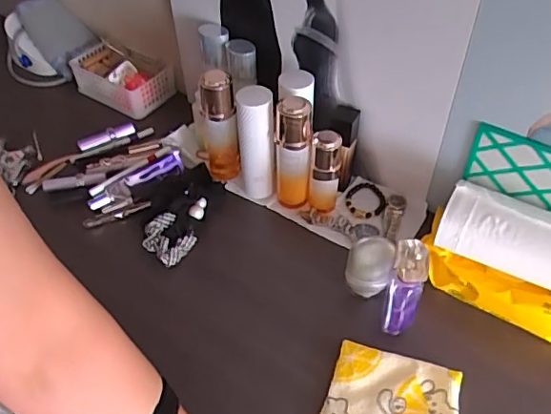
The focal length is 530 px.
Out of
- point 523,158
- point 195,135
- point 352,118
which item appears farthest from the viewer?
point 195,135

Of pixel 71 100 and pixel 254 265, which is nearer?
pixel 254 265

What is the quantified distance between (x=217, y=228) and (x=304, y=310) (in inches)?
6.69

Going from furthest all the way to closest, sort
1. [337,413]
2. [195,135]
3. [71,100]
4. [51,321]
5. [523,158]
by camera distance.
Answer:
[71,100], [195,135], [523,158], [337,413], [51,321]

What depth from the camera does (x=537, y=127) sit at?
57.0 cm

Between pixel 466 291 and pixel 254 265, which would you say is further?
pixel 254 265

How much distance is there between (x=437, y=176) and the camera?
2.294 ft

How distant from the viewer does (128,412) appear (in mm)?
362

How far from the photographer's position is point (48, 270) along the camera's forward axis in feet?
1.13

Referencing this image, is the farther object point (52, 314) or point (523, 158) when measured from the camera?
point (523, 158)

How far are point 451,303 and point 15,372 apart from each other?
48.0 centimetres

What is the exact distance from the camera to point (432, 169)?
70.4 centimetres

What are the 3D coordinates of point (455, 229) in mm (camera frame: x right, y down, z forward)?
(202, 25, 595)

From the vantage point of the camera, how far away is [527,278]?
22.98 inches

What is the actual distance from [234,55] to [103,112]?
32.5cm

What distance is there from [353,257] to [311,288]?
0.296 feet

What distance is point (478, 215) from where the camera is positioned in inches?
23.37

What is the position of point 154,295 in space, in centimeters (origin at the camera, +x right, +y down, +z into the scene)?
(-15.0, 10.9, 65.9)

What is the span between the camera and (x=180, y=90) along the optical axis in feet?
3.08

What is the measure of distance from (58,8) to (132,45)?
0.609ft

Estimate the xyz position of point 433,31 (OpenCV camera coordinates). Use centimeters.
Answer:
(19.7, -21.9, 66.1)

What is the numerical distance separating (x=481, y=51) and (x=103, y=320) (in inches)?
22.31

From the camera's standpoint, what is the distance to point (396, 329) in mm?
583
